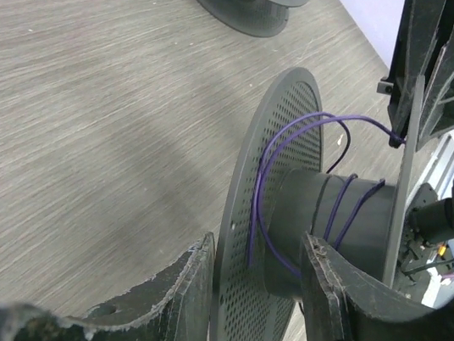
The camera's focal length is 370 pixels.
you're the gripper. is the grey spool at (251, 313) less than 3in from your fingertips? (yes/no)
Yes
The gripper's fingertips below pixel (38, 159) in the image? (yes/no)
Yes
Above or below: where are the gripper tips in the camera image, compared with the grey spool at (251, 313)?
Above
